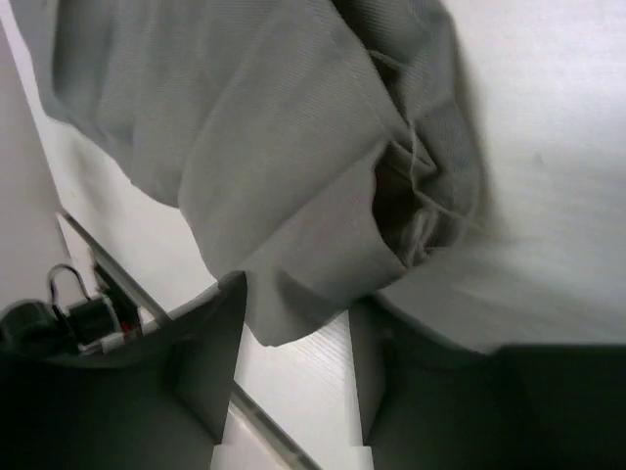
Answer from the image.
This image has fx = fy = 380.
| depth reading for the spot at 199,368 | 8.9 centimeters |
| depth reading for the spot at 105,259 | 57.5 centimeters |
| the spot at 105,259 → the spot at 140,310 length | 13.1 centimeters |
